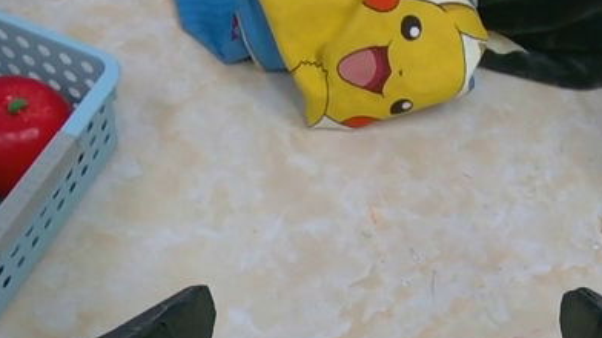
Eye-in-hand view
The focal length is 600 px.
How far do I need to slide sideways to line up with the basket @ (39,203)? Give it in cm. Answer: Best guess: 19.6 centimeters to the left.
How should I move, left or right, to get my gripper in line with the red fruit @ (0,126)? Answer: Looks like left.
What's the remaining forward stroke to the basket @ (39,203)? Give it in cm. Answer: That'd be 14.2 centimeters.
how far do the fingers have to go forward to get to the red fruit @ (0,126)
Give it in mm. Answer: About 186 millimeters along the axis.
